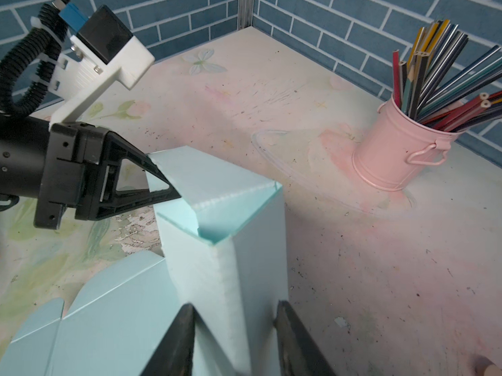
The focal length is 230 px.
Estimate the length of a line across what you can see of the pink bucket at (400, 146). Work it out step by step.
True size ≈ 11.1 cm
Edge pixels: (381, 189), (418, 123)
Apparent size = √((418 - 381)² + (189 - 123)²) = 76 px
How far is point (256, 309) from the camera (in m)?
0.08
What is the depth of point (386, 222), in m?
0.33
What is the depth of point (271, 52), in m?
0.58
